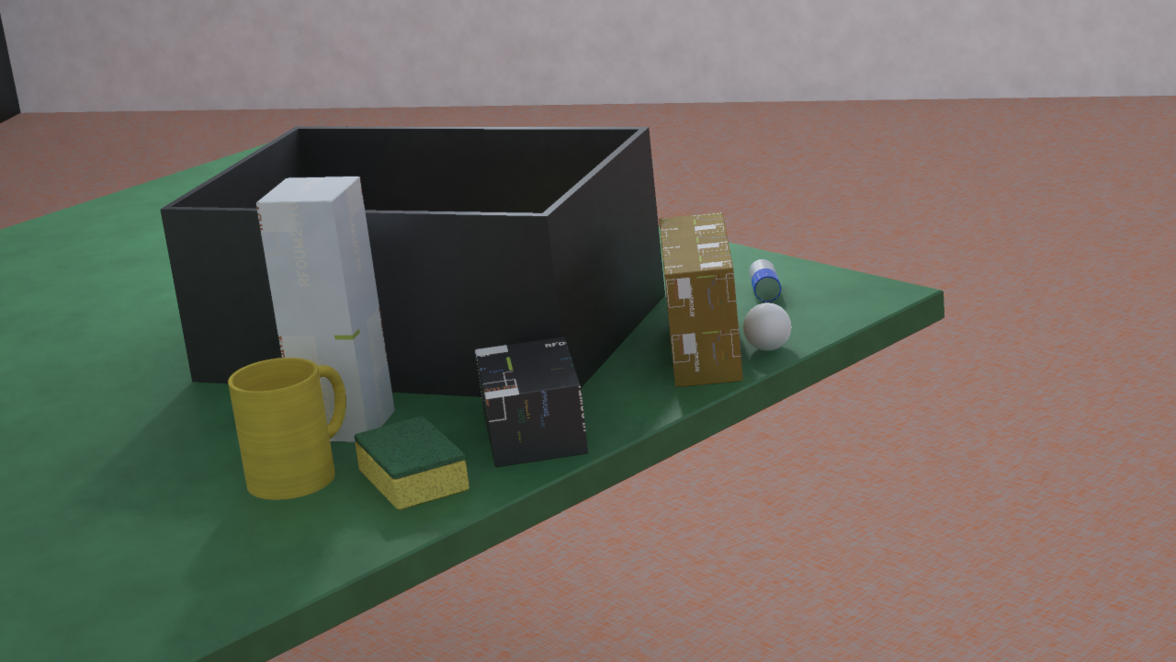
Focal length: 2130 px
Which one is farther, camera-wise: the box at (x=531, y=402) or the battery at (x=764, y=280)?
The battery, it's more distant.
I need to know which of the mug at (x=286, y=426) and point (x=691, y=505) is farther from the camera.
Point (x=691, y=505) is more distant.
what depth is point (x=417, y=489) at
Depth: 168 cm.
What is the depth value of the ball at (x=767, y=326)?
It's about 188 cm away.
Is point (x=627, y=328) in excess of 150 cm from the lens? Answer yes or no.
Yes
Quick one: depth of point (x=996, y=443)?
336 cm.
